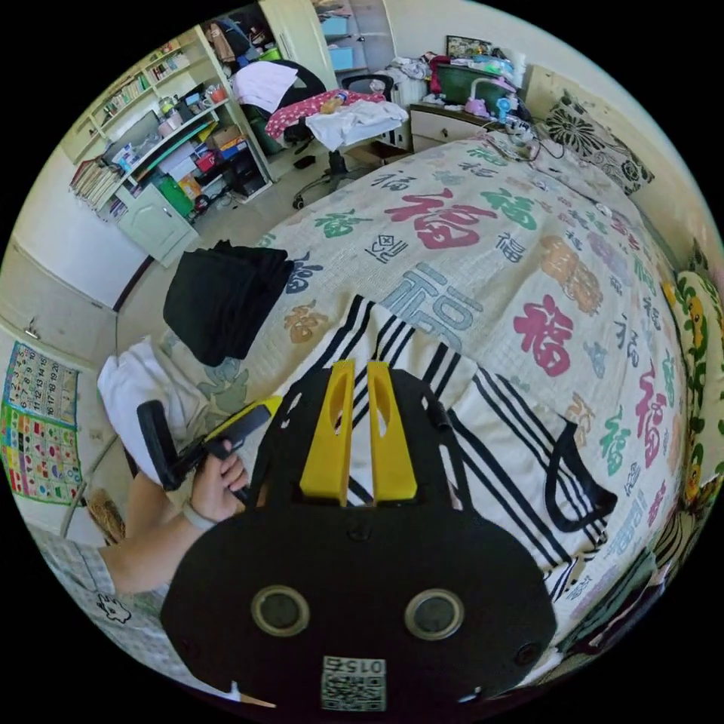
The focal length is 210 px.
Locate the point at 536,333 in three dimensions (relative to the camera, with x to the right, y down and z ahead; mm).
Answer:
(264, -55, 264)

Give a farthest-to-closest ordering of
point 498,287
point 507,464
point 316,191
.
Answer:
point 316,191 > point 498,287 > point 507,464

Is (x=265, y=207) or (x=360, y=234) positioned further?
(x=265, y=207)

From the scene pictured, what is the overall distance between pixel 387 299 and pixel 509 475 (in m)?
0.30

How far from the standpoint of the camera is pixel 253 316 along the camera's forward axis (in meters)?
0.32

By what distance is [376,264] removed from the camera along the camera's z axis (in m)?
0.33

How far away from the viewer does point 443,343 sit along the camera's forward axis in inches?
10.86

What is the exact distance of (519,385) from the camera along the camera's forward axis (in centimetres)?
25.0

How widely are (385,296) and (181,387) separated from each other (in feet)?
1.26

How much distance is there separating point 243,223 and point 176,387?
1.44 metres

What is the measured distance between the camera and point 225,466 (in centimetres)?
22.5

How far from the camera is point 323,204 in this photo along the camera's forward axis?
0.42 m

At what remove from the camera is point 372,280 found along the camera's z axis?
12.44 inches

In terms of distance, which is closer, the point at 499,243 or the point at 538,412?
the point at 538,412

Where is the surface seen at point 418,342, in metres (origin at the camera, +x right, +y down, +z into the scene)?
(0.072, -0.036, 0.281)

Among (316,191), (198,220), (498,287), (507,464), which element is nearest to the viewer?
(507,464)

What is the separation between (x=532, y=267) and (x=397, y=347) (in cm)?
30.9

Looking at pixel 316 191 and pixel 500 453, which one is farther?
pixel 316 191

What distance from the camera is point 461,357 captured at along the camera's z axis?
267 millimetres

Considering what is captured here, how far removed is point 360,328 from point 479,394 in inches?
7.22

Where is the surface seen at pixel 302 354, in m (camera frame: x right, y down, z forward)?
(-0.090, -0.021, 0.300)

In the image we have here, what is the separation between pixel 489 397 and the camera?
9.94 inches

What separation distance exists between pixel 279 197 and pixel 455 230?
1.48 metres
